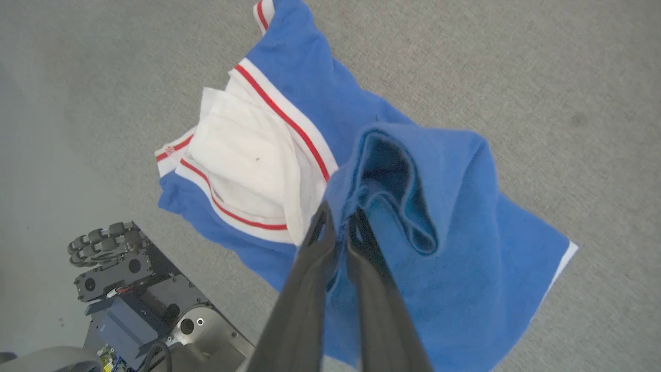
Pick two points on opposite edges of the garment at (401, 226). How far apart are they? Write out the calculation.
Real span ≈ 27.0 cm
Endpoints: (209, 88), (530, 319)
Span in pixels = √((530 − 209)² + (319 − 88)²) = 395 px
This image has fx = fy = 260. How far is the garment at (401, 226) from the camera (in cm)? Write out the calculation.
Distance from the camera = focal length × real span ÷ span in pixels = 260 × 27.0 ÷ 395 = 17.8 cm
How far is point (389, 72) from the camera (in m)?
0.198
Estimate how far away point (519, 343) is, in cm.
17.3
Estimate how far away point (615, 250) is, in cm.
16.8
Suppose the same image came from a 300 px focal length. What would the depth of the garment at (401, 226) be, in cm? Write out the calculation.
Distance from the camera = focal length × real span ÷ span in pixels = 300 × 27.0 ÷ 395 = 20.5 cm
